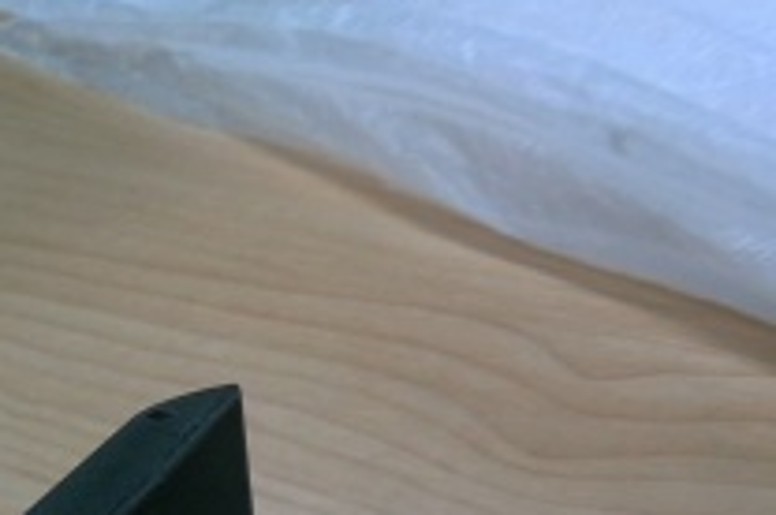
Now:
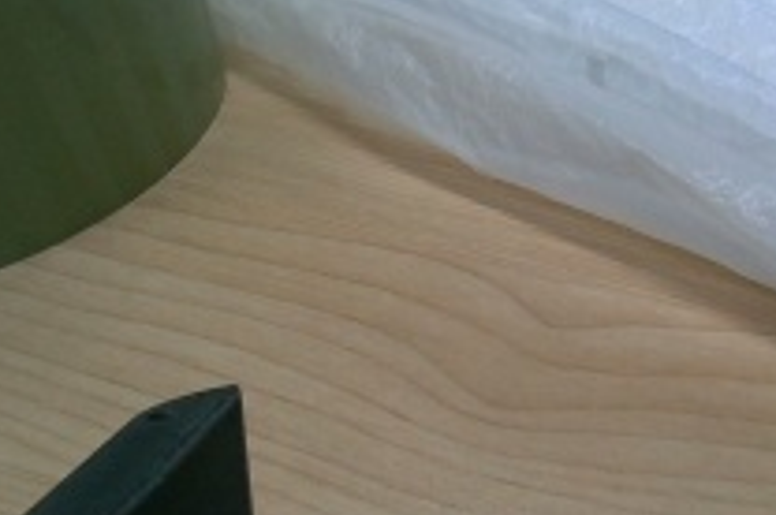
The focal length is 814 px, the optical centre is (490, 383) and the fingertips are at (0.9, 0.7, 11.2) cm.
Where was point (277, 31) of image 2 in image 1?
[315, 119]
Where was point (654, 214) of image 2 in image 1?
[682, 273]
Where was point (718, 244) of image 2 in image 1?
[744, 297]
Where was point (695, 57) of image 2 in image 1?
[711, 124]
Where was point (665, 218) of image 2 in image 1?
[693, 276]
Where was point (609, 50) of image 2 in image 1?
[630, 123]
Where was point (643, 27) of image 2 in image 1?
[660, 98]
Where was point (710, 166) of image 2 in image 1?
[731, 226]
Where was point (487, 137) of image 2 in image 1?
[522, 209]
